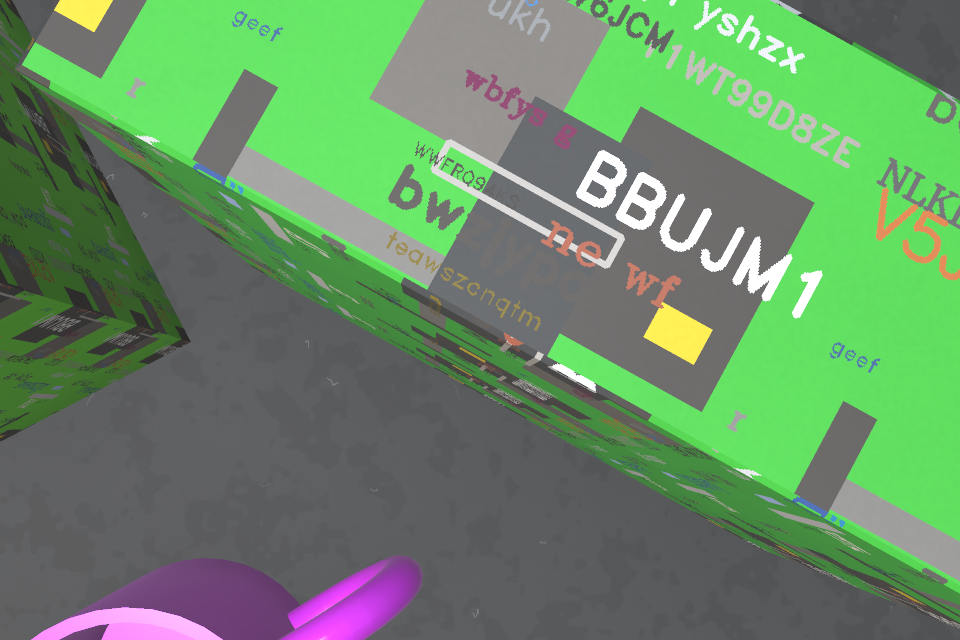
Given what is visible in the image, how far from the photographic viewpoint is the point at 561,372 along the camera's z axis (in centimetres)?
17.5

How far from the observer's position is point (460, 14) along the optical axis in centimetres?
17.6

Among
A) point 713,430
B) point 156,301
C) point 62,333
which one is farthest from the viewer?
point 156,301

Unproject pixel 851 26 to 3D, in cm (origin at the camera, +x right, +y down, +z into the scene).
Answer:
(10.6, -8.4, 41.9)

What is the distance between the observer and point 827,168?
17.7 cm

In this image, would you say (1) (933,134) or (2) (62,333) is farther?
(2) (62,333)

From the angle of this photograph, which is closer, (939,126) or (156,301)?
(939,126)

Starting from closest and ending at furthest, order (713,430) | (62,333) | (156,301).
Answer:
(713,430), (62,333), (156,301)

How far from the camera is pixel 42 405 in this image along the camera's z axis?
0.377 meters

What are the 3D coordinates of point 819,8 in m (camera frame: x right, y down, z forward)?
(0.097, -0.089, 0.419)

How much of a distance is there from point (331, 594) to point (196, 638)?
80mm

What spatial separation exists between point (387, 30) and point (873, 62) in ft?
0.193

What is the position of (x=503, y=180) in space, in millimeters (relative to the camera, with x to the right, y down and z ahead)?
(3, -17, 175)

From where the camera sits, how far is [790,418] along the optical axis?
0.175m

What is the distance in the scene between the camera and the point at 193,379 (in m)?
0.406

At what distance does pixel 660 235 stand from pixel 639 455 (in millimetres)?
97

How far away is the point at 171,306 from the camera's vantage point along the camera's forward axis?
40.5 centimetres

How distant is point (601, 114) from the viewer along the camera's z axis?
176mm

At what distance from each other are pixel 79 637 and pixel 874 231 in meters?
0.247

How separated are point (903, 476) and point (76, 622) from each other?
18.6 centimetres

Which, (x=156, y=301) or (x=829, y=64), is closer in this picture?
(x=829, y=64)

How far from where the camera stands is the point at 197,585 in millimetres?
345
